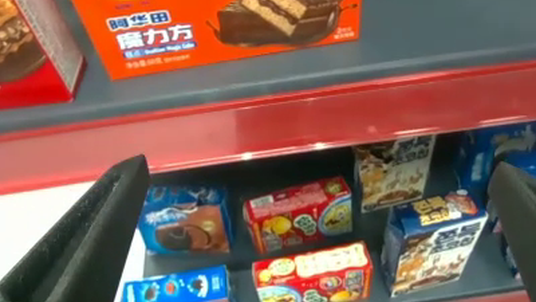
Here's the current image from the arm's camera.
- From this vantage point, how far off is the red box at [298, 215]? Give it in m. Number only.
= 0.564
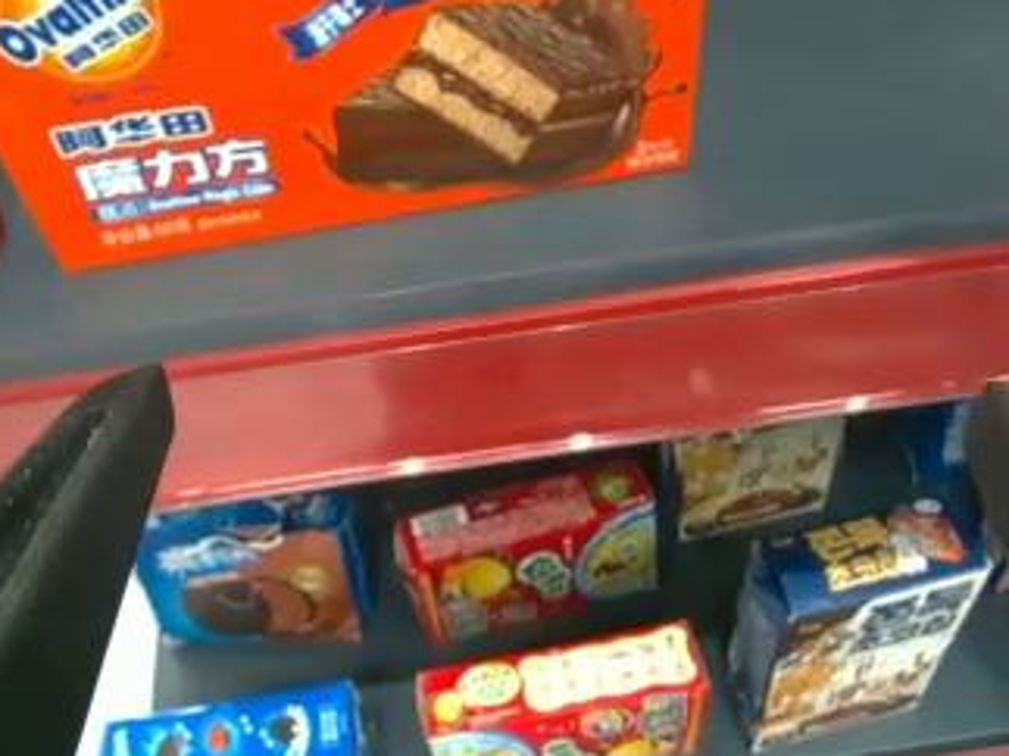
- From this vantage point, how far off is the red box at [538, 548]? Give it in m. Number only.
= 0.543
